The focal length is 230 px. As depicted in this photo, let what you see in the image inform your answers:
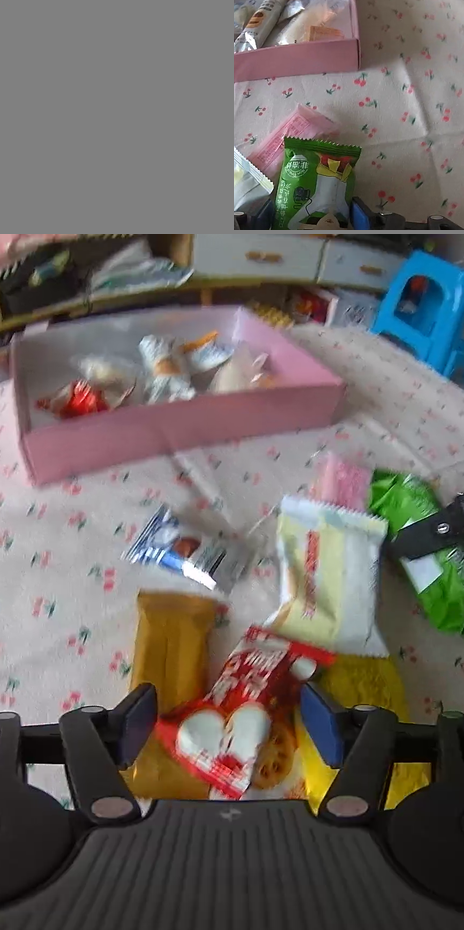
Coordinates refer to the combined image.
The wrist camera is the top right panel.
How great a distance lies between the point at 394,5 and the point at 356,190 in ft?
0.844

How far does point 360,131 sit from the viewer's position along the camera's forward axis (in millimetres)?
207

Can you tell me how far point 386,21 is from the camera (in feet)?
0.935

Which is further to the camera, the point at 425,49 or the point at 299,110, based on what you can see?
the point at 425,49

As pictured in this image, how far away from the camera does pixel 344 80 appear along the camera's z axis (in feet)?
0.783

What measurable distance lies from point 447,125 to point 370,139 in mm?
73

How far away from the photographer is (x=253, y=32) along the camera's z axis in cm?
25.2

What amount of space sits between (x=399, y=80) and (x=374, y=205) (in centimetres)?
12.5

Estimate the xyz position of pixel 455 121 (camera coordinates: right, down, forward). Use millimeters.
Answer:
(101, 3, 205)

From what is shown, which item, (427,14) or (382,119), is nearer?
(382,119)

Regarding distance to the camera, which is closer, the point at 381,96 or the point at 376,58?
the point at 381,96

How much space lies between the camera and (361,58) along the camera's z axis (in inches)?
9.93

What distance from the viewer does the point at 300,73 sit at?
0.245 meters

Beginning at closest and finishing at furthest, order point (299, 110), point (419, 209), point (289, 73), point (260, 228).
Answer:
point (260, 228)
point (419, 209)
point (299, 110)
point (289, 73)

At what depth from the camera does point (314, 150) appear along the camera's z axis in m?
0.120

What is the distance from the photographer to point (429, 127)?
0.669ft

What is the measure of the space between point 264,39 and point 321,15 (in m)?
0.077

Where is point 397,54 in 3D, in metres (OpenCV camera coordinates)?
(0.055, -0.067, 0.252)

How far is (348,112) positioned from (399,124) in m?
0.048

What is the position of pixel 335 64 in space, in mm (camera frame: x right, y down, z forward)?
(-12, -51, 234)

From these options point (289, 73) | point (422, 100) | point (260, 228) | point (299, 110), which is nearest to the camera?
point (260, 228)

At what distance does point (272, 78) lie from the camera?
249 mm
